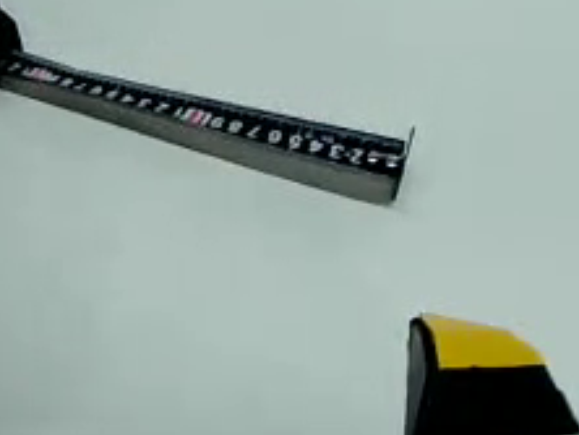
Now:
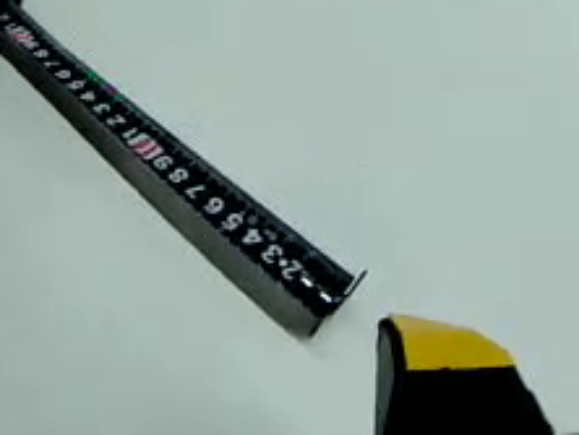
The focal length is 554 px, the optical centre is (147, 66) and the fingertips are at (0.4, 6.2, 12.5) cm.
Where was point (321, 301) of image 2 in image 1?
[389, 168]
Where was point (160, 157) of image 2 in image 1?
[213, 120]
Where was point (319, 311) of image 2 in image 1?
[393, 174]
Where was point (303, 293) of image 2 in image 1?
[374, 167]
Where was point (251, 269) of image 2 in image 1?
[324, 170]
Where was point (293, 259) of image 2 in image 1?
[354, 148]
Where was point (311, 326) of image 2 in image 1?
[391, 190]
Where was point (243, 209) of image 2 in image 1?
[298, 130]
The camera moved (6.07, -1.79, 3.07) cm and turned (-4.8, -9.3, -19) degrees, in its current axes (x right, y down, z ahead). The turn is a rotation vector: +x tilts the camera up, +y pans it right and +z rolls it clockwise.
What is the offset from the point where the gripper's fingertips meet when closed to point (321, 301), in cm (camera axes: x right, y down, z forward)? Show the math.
Same point in image 1: (389, 168)
Lens distortion: large, but it mostly cancels out here
Without the rotation = (389, 168) rotated by (4.8, 9.3, 19) degrees = (454, 221)
Shift in x = 454 - 321 = 133 px
Pixels from centre = 454 - 147 = 307 px
Depth = (focal length * move right - pixels from centre * move ahead) / shift = (554 * 6.07 - 307 * 3.07) / 133 = (3362.78 - 942.49) / 133 = 2420.29 / 133 = 18.2 cm
Right of the camera ~ 6.3 cm
Down from the camera ~ 8.6 cm
Offset = (right, down, depth) - fingertips = (6.3, 8.6, 18.2) - (0.4, 6.2, 12.5) = (5.9, 2.4, 5.7) cm
Between the fingers? no
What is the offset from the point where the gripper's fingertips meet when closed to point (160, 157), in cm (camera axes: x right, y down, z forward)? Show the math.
Same point in image 1: (213, 120)
Lens distortion: small
Without the rotation = (213, 120) rotated by (4.8, 9.3, 19) degrees = (290, 109)
Shift in x = 290 - 160 = 130 px
Pixels from centre = 290 - 147 = 143 px
Depth = (focal length * move right - pixels from centre * move ahead) / shift = (554 * 6.07 - 143 * 3.07) / 130 = (3362.78 - 439.01) / 130 = 2923.77 / 130 = 22.5 cm
Right of the camera = (x - centre x) * depth / focal length = (160 - 147) * 22.5 / 554 = 0.5 cm
Down from the camera = (y - centre y) * depth / focal length = (157 - 66) * 22.5 / 554 = 3.7 cm
Offset = (right, down, depth) - fingertips = (0.5, 3.7, 22.5) - (0.4, 6.2, 12.5) = (0.1, -2.5, 10.0) cm
Between the fingers? no
